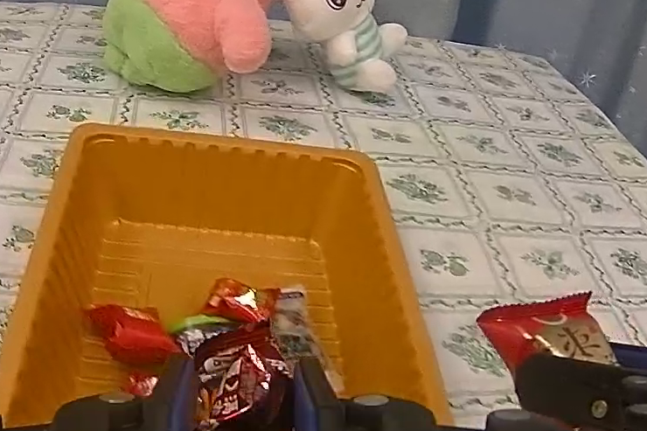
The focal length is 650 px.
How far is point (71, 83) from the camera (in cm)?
60.9
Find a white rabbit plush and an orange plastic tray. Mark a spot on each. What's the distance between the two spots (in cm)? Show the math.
White rabbit plush: at (340, 10), depth ≈ 60.4 cm
Orange plastic tray: at (91, 202), depth ≈ 42.4 cm
Gap in the image plane ≈ 27.0 cm
Depth gap = 60.4 - 42.4 = 18.0 cm
Distance = √(gap in the image plane² + depth gap²) = √(27.0² + 18.0²) = 32.4 cm
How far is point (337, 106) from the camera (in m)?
0.645
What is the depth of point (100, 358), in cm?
36.2
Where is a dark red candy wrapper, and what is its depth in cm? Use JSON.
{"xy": [240, 390], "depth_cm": 14.0}
